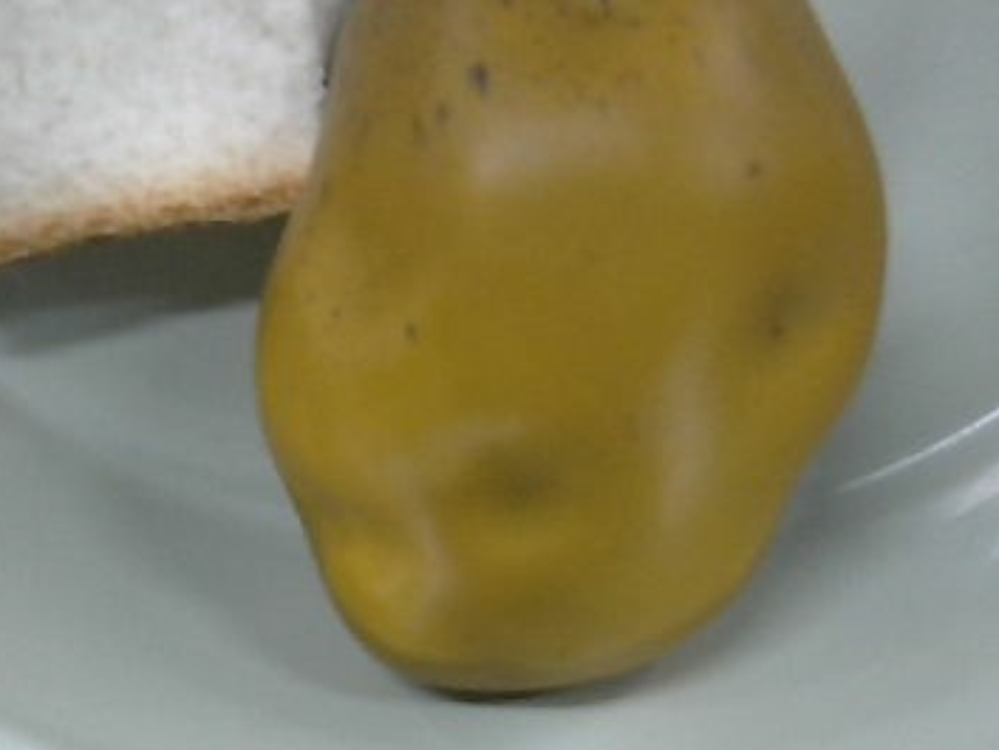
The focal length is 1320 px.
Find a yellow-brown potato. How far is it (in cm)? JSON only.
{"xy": [578, 281], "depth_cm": 12.4}
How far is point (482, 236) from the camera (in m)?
0.12
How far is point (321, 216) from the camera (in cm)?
13.4
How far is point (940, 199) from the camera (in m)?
0.17
